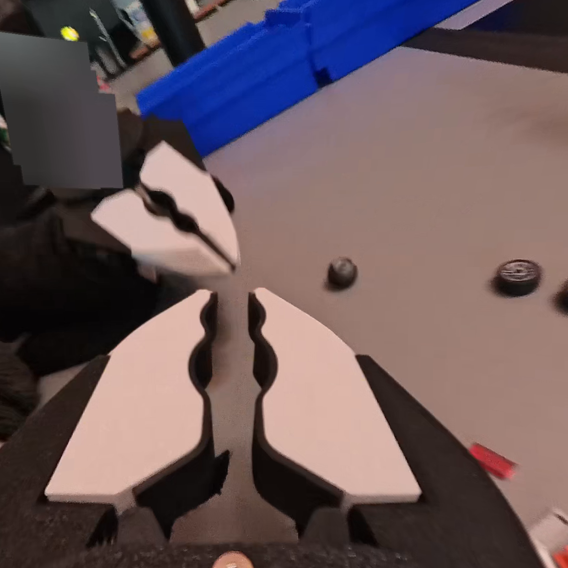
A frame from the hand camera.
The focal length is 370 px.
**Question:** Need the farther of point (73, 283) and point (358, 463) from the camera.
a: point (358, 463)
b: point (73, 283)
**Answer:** b

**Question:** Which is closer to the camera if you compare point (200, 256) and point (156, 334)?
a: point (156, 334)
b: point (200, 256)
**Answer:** a

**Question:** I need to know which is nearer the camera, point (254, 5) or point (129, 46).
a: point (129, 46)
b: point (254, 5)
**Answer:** b

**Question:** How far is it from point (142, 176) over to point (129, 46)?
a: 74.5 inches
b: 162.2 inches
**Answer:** b

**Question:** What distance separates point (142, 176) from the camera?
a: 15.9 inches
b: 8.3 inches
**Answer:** b

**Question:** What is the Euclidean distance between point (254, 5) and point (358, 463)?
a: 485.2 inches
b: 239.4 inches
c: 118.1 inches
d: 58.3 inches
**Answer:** d

